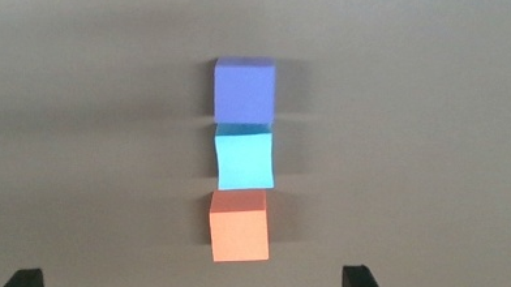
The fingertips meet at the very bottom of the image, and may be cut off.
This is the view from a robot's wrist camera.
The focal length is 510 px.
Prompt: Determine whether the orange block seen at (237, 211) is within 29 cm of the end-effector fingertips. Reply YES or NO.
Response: NO.

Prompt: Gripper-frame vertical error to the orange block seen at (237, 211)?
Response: Down 11.8 cm.

